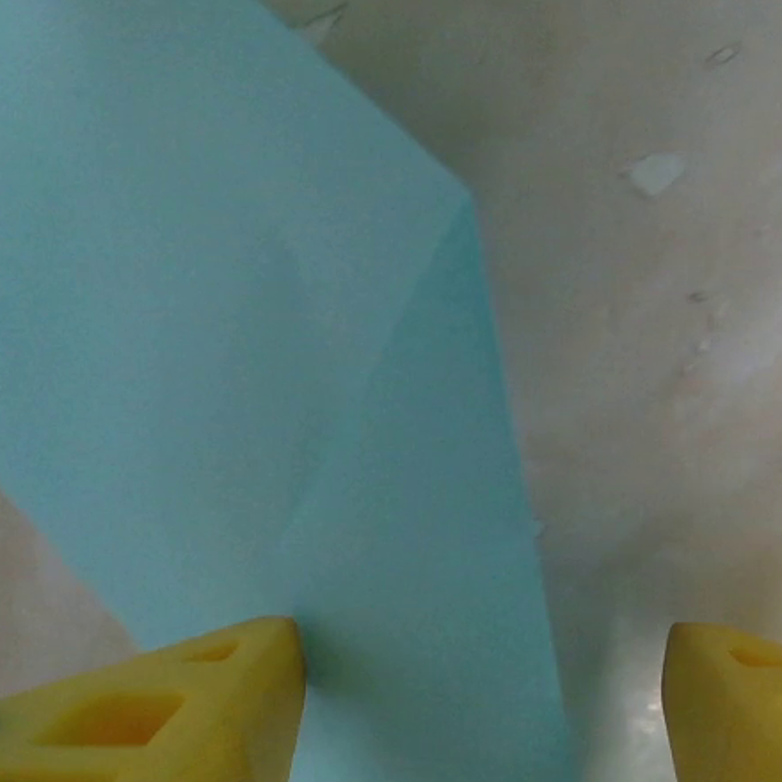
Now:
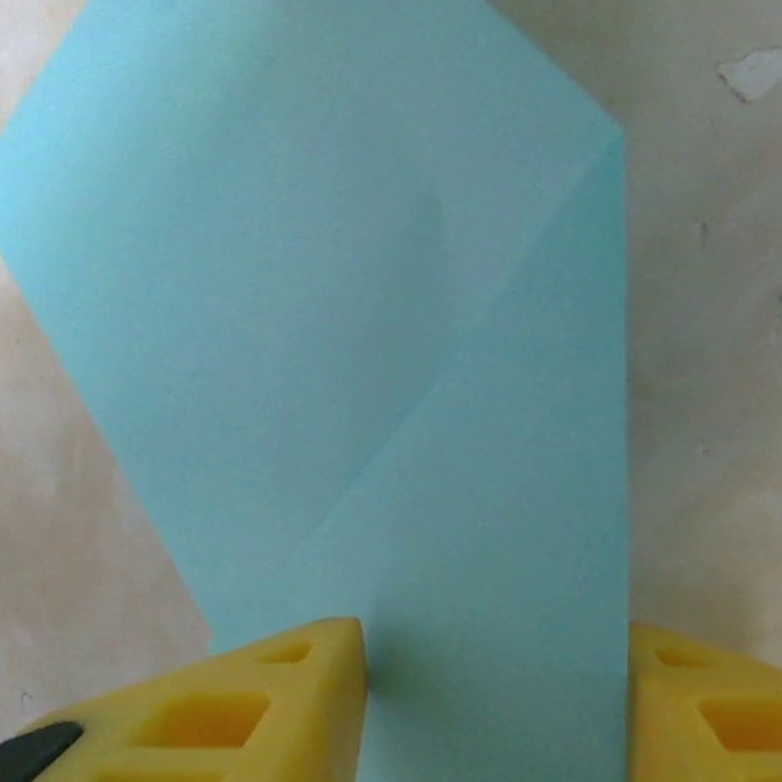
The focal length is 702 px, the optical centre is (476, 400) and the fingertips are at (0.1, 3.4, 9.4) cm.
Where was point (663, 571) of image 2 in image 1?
[589, 619]
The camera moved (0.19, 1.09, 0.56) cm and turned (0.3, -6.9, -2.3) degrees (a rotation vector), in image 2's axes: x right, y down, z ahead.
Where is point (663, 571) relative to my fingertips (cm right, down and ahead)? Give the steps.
Match in image 1: (589, 619)
Lens distortion: small
With the camera's turn undone = (589, 619) rotated by (-0.3, 6.9, 2.3) degrees = (669, 635)
Parallax in y = 635 - 571 = 64 px
Pixels from centre = 635 - 400 = 235 px
Depth = (focal length × move down - pixels from centre × move ahead) / parallax = (702 × 1.09 - 235 × 0.56) / 64 = (765.18 - 131.6) / 64 = 633.58 / 64 = 9.9 cm
Right of the camera = (x - centre x) × depth / focal length = (663 - 476) × 9.9 / 702 = 2.6 cm
Down from the camera = (y - centre y) × depth / focal length = (571 - 400) × 9.9 / 702 = 2.4 cm
From the fingertips = (right, down, depth) - fingertips = (2.6, 2.4, 9.9) - (0.1, 3.4, 9.4) = (2.5, -1.0, 0.5) cm
Between the fingers? maybe
